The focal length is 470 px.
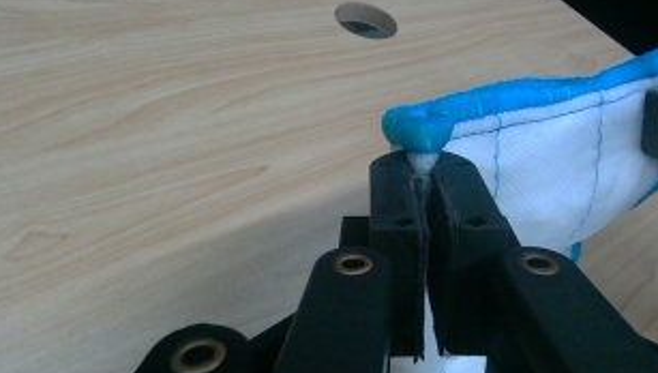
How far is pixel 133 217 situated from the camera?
214 mm

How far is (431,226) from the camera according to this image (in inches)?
3.62

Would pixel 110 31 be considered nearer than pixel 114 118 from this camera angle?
No

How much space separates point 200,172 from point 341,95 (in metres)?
0.105

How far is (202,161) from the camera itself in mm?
240

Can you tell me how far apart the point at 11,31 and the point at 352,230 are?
0.900ft

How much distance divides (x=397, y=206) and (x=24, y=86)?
241 millimetres

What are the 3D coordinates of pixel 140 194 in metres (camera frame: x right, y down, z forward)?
(-0.085, 0.003, 0.222)

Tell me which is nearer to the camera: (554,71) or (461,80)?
(461,80)

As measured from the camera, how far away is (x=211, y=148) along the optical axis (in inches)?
9.70

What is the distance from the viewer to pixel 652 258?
0.256m

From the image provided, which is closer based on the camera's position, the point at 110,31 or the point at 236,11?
the point at 110,31

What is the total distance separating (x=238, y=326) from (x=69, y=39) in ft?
0.655

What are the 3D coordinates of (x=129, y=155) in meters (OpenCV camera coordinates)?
(-0.095, -0.015, 0.234)

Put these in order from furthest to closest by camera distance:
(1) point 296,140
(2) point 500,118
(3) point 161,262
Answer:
(1) point 296,140 > (3) point 161,262 > (2) point 500,118

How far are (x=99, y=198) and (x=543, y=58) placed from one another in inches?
13.61

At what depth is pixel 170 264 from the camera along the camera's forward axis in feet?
0.664

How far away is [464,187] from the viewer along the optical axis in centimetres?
8.7

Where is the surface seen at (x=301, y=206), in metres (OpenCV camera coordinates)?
(-0.013, 0.010, 0.234)

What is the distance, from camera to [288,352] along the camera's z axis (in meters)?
0.056

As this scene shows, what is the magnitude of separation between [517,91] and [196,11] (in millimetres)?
267

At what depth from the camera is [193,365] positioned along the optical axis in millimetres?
60

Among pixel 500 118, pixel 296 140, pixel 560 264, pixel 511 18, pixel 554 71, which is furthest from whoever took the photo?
pixel 511 18
